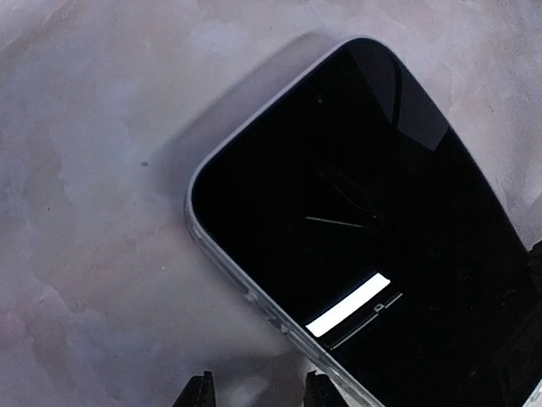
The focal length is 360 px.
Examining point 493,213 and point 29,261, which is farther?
point 493,213

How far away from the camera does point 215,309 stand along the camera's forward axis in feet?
0.318

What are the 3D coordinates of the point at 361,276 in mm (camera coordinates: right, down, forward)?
(26, 21, 99)

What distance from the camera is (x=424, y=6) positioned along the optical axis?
11.7cm

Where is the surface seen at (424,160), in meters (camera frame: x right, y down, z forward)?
(0.048, -0.014, 0.105)

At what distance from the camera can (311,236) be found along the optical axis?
0.097 m

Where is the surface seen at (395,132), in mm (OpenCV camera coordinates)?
(38, -22, 104)

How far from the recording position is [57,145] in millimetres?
93

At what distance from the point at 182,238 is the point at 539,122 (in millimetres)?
151

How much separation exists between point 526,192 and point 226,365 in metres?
0.128

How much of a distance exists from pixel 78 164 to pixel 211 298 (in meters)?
0.055

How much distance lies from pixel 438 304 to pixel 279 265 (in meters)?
0.055

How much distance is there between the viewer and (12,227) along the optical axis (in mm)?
89

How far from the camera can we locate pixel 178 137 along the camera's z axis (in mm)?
99

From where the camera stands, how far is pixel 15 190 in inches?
3.54

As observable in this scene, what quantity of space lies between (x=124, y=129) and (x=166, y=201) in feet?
0.081

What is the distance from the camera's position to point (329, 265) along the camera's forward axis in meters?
0.098

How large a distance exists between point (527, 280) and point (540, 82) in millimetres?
90

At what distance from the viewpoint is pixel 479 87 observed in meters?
0.118
